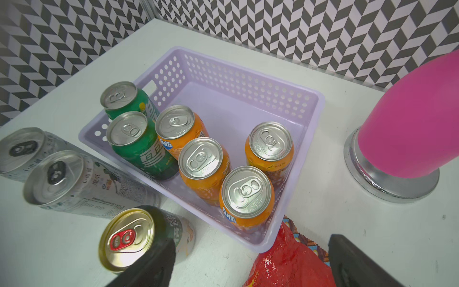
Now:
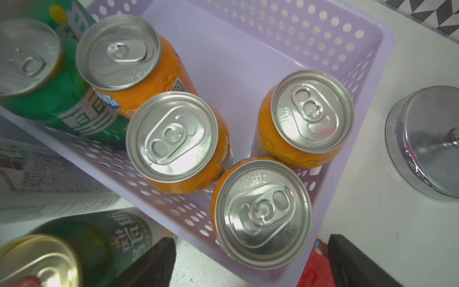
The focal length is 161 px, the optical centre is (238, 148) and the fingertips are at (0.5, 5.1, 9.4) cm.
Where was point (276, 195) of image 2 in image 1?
[253, 182]
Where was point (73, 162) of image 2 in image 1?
[142, 181]
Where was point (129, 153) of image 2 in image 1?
[179, 167]
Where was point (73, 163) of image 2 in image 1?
[141, 182]
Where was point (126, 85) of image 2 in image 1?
[177, 136]
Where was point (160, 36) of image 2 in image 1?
[194, 112]
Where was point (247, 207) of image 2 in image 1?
[237, 189]
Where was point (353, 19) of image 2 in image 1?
[301, 91]
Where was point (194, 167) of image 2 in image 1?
[210, 172]
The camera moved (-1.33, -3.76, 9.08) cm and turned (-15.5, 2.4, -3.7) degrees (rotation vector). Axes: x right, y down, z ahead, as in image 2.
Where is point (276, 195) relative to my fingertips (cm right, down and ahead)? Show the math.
Match in image 1: (253, 182)
Lens distortion: small
Corrected for the turn = (253, 182) rotated by (15.5, -2.4, 3.7) degrees = (245, 139)
Shift in y = 139 − 195 = -56 px
Pixels from centre = 139 − 148 = -9 px
Depth = (focal length × move down − pixels from centre × move ahead) ÷ shift = (161 × (-3.76) − (-9) × 9.08) ÷ (-56) = (-605.36 − (-81.72)) ÷ (-56) = -523.64 ÷ (-56) = 9.4 cm
Right of the camera ≈ 2.2 cm
Down from the camera ≈ 2.5 cm
Offset = (right, down, depth) − fingertips = (2.2, 2.5, 9.4) − (0.5, 5.1, 9.4) = (1.7, -2.6, 0.0) cm
If I closed now, would that point be between the fingertips? no
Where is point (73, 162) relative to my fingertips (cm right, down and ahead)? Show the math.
Match in image 1: (142, 181)
Lens distortion: small
Corrected for the turn = (142, 181) rotated by (15.5, -2.4, 3.7) degrees = (133, 131)
Shift in x = 133 − 73 = 60 px
Pixels from centre = 133 − 238 = -105 px
Depth = (focal length × move right − pixels from centre × move ahead) ÷ shift = (161 × (-1.33) − (-105) × 9.08) ÷ 60 = (-214.13 − (-953.4)) ÷ 60 = 739.27 ÷ 60 = 12.3 cm
Right of the camera = (x − centre x) × depth ÷ focal length = (73 − 238) × 12.3 ÷ 161 = -12.6 cm
Down from the camera = (y − centre y) × depth ÷ focal length = (162 − 148) × 12.3 ÷ 161 = 1.1 cm
Offset = (right, down, depth) − fingertips = (-12.6, 1.1, 12.3) − (0.5, 5.1, 9.4) = (-13.1, -4.0, 2.9) cm
If I closed now, would that point be between the fingertips? no
